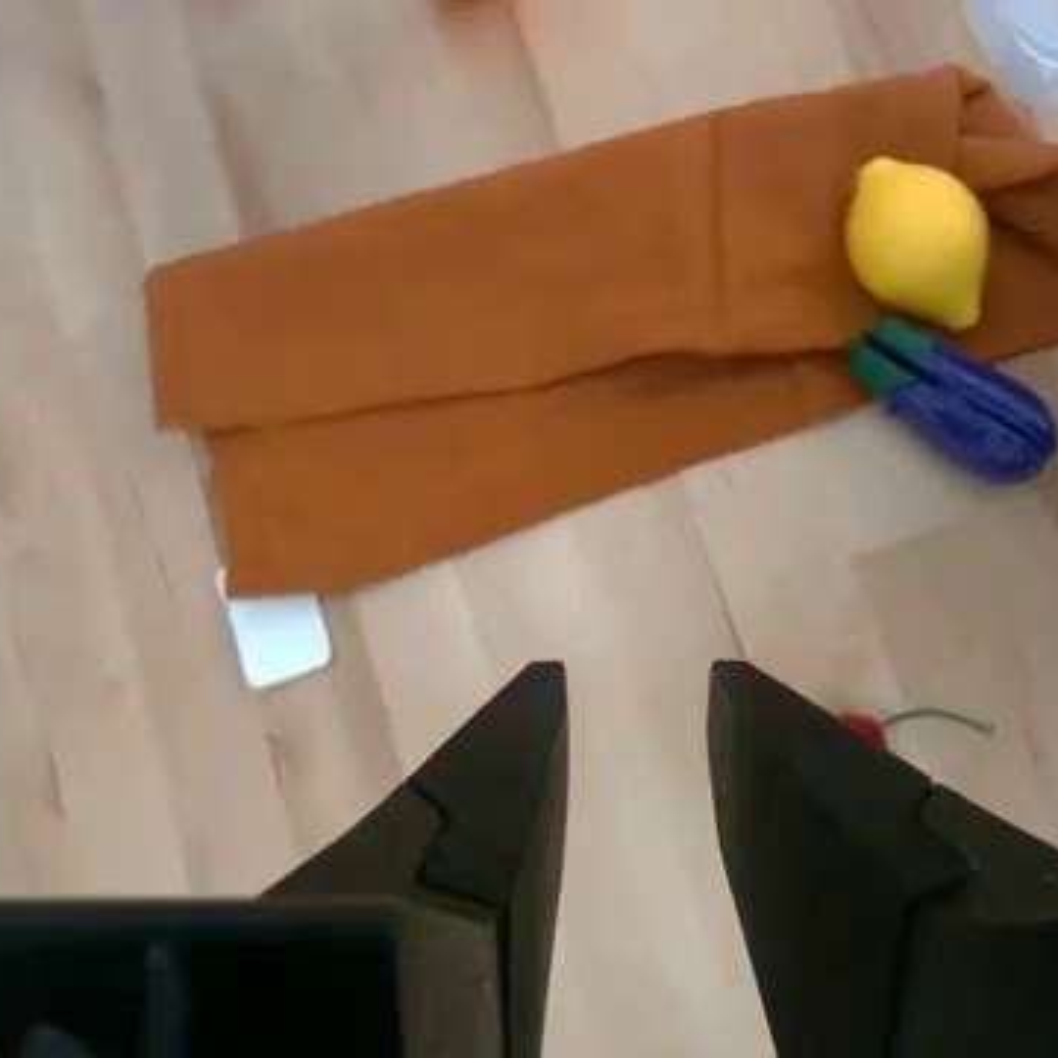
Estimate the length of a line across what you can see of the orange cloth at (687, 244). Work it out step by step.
Real size ≈ 12.7 cm
Edge pixels: (655, 128), (745, 448)
Size in the image = √((745 - 655)² + (448 - 128)²) = 332 px
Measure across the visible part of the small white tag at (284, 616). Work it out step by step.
Real size ≈ 3.6 cm
Edge pixels: (233, 632), (318, 607)
Size in the image = √((318 - 233)² + (632 - 607)²) = 89 px
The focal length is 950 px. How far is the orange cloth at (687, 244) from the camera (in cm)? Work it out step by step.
Depth = focal length × real size / size in the image = 950 × 12.7 / 332 = 36.3 cm
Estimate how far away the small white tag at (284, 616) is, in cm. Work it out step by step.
Depth = focal length × real size / size in the image = 950 × 3.6 / 89 = 38.4 cm
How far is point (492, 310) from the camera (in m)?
0.37
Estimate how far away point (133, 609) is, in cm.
38.5
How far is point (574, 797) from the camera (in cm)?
34.6
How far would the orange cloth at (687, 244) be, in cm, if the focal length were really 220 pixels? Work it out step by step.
Depth = focal length × real size / size in the image = 220 × 12.7 / 332 = 8.4 cm
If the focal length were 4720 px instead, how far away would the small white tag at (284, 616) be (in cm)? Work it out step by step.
Depth = focal length × real size / size in the image = 4720 × 3.6 / 89 = 190.9 cm
